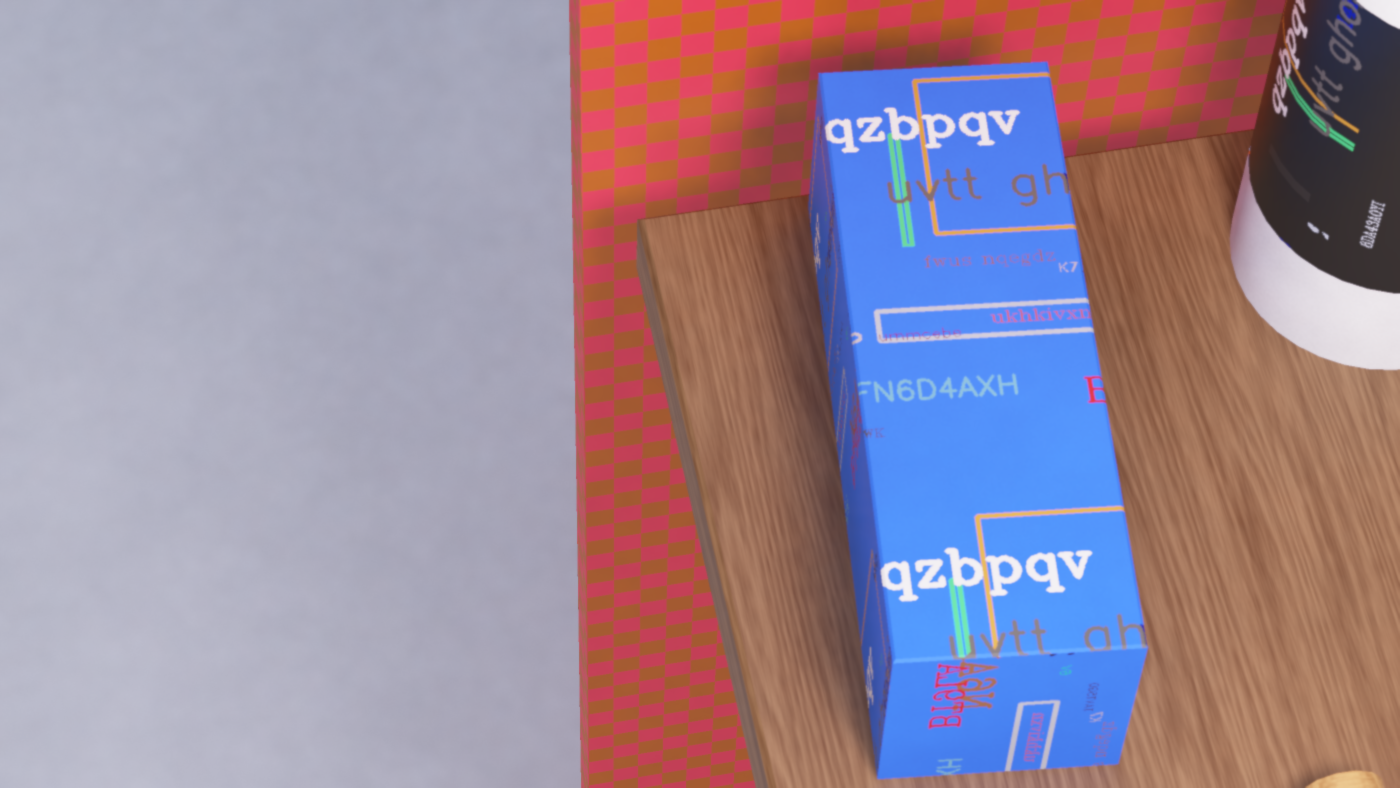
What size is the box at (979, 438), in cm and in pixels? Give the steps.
Actual size ≈ 21.2 cm
Endpoints: (934, 67), (1019, 769)
Size in pixels = √((1019 − 934)² + (769 − 67)²) = 707 px
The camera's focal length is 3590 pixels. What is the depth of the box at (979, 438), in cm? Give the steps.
Distance = focal length × actual size / size in pixels = 3590 × 21.2 / 707 = 107.6 cm
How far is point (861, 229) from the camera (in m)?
1.04
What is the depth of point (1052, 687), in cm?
97.6
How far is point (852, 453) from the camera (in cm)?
103.2
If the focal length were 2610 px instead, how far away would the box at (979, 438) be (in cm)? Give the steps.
Distance = focal length × actual size / size in pixels = 2610 × 21.2 / 707 = 78.3 cm
